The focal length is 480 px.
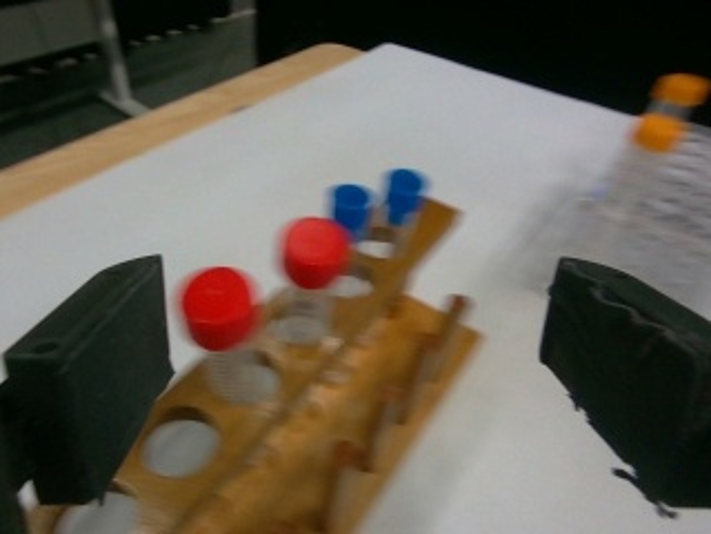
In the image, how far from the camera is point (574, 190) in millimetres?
430

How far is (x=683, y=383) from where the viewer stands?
6.7 cm

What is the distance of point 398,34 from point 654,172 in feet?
3.62

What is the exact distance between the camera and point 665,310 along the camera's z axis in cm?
7.7

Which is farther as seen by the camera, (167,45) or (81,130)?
(167,45)

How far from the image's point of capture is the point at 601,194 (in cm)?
28.7

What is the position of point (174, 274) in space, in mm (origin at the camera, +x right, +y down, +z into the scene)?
(-119, 5, 307)

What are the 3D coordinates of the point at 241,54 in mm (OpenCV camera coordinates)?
(-544, -1005, 2240)

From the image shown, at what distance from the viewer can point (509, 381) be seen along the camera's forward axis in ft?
0.90

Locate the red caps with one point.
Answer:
(216, 308)

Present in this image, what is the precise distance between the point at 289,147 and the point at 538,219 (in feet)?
0.72

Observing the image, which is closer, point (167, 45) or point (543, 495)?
point (543, 495)

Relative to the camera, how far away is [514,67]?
107.5 centimetres

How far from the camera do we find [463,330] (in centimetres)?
27.9

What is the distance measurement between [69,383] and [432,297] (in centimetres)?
27.1

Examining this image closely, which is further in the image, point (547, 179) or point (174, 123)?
point (174, 123)

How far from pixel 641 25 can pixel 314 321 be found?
3.288ft

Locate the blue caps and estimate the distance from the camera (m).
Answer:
[405,190], 0.187 m

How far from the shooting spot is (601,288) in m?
0.09
